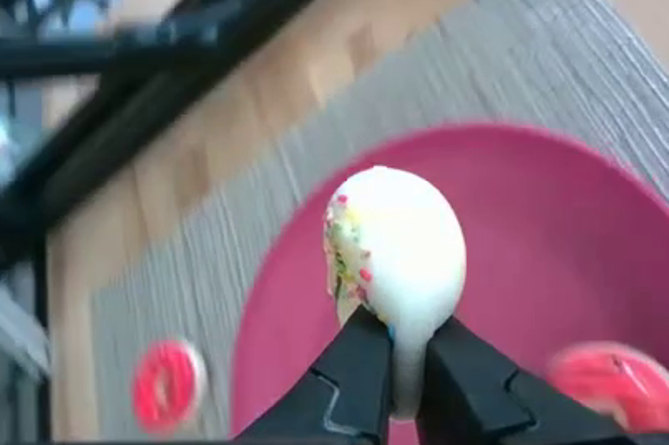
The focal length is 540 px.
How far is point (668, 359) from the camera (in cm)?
17.3
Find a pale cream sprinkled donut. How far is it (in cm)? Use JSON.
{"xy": [395, 258], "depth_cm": 8.9}
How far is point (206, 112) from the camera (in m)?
0.365
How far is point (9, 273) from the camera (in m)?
0.431
